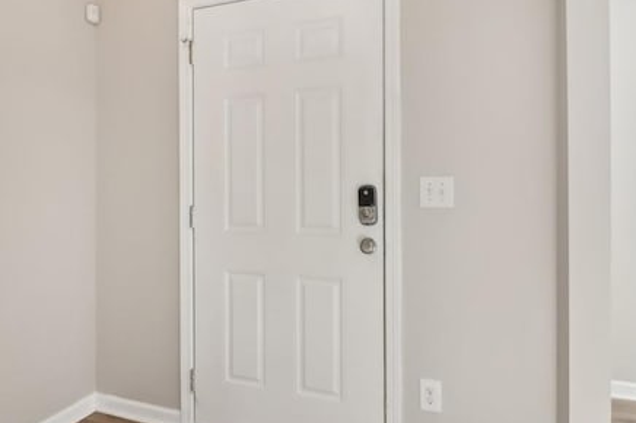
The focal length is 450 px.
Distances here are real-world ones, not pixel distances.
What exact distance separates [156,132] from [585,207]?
6.21 feet

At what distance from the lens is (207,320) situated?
2.19 meters

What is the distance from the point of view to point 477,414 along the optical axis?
1827 mm

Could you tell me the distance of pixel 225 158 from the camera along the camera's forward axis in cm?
214

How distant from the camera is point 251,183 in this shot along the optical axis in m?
2.10

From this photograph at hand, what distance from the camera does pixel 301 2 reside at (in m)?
2.00

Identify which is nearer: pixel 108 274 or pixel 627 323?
pixel 108 274

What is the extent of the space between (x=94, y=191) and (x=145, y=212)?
350mm

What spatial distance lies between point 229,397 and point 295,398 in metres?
0.34

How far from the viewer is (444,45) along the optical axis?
1843 millimetres

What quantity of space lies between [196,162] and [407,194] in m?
1.02

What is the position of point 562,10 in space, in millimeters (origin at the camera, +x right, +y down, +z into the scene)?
(848, -702, 1664)

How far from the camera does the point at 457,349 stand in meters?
1.85

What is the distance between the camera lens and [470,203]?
183 cm

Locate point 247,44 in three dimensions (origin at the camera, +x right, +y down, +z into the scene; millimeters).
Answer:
(-334, -778, 2089)

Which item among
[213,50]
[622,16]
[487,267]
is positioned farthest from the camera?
[622,16]

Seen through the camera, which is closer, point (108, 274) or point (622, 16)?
point (108, 274)

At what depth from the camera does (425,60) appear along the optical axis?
187cm

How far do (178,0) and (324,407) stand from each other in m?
2.05

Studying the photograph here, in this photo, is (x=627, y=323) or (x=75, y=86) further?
(x=627, y=323)

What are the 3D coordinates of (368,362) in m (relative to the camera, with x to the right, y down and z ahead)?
(0.21, 0.64, 1.93)

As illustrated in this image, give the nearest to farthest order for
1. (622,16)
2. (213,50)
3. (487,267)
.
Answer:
(487,267), (213,50), (622,16)

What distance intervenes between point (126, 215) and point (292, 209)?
0.96 m
